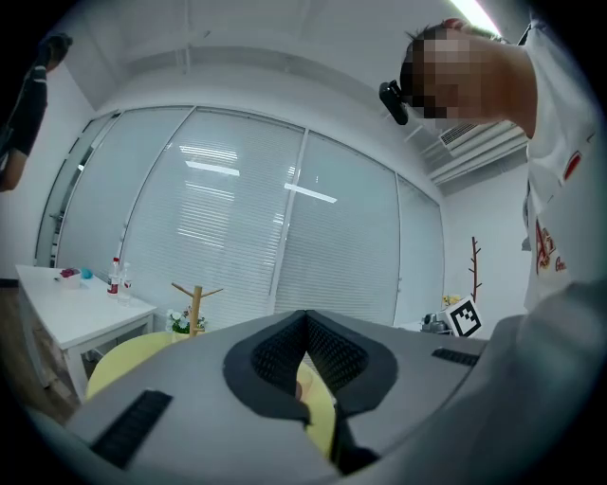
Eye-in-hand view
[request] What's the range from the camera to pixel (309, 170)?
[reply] Somewhere near 1.057 m.
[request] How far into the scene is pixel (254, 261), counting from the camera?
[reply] It's roughly 0.842 m from the lens.
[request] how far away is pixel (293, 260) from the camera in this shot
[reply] Depth: 0.908 m.
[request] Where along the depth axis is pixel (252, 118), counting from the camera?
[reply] 1.000 m.
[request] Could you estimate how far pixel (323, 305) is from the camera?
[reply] The depth is 0.913 m.
